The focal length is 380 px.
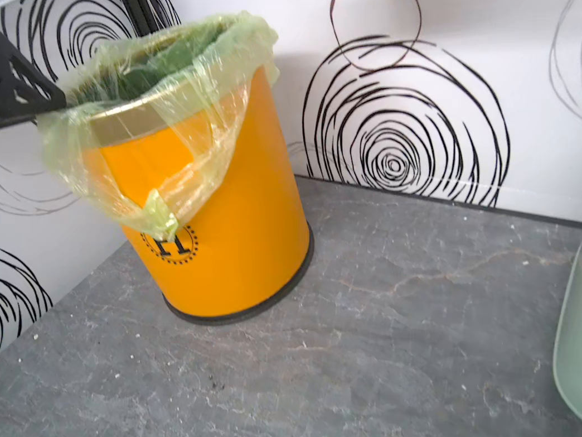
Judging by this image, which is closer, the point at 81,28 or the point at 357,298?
the point at 357,298

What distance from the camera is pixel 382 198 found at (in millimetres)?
566

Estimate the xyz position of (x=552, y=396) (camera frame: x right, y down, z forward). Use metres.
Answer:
(0.219, 0.141, 0.315)

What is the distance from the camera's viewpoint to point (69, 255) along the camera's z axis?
653 millimetres

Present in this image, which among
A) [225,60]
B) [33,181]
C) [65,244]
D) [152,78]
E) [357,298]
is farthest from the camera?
[65,244]

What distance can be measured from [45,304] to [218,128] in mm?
519

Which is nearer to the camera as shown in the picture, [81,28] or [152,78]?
[152,78]

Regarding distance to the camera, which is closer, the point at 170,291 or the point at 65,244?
the point at 170,291

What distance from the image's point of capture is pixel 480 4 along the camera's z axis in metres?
0.426

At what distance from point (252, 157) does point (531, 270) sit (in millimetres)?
319

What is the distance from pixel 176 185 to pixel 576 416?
1.247 feet

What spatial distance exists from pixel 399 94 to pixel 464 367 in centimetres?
34.0

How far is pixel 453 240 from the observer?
47.2cm

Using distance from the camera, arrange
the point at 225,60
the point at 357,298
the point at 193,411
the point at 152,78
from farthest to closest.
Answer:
the point at 152,78 > the point at 357,298 > the point at 193,411 > the point at 225,60

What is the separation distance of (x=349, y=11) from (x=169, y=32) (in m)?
0.232

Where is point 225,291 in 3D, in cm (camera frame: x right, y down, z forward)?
(-8.0, 8.3, 43.8)

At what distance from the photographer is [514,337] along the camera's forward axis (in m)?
0.361

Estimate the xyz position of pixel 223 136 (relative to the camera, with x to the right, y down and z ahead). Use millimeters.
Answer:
(-62, -67, 340)

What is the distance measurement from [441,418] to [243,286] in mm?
239

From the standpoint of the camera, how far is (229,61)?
33.5cm

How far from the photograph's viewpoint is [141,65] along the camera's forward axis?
0.482 meters

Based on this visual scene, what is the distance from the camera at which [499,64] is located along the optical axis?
0.445 metres

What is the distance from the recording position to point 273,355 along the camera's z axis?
0.407 metres
